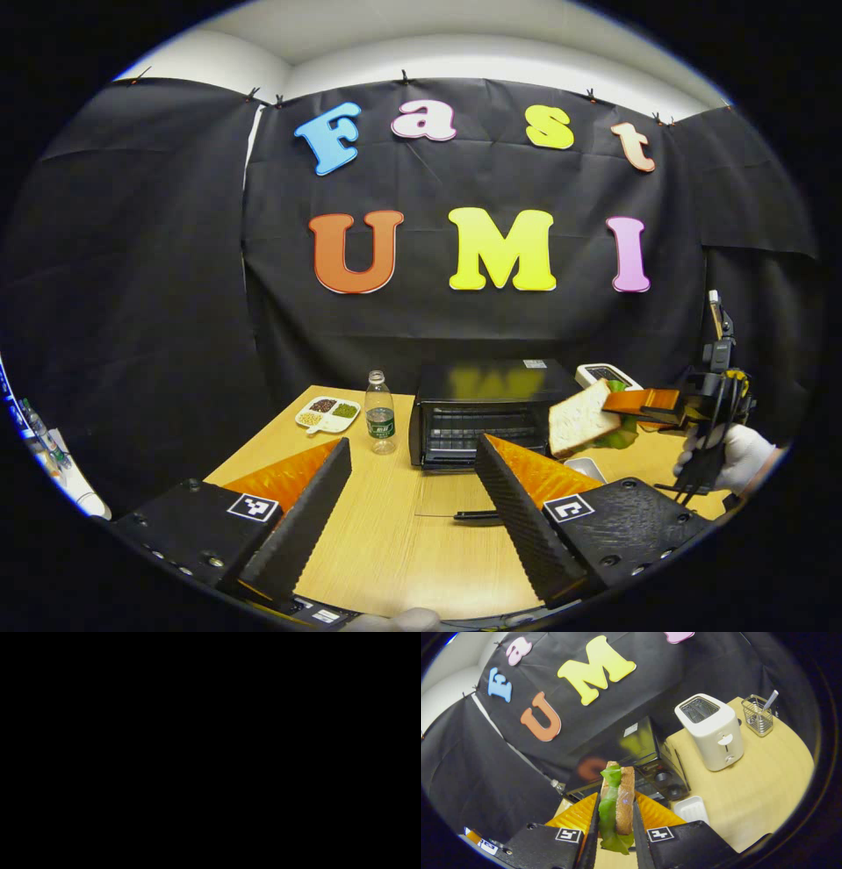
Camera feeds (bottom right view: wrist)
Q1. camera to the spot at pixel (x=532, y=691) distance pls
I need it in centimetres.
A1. 56.0 cm

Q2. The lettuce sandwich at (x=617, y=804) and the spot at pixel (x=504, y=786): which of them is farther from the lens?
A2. The spot at pixel (x=504, y=786)

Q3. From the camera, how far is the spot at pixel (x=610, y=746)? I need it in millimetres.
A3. 425 mm

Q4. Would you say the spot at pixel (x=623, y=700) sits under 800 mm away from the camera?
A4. Yes

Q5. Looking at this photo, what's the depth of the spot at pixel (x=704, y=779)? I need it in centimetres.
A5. 34.2 cm

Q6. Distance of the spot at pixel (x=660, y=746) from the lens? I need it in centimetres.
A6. 28.9 cm

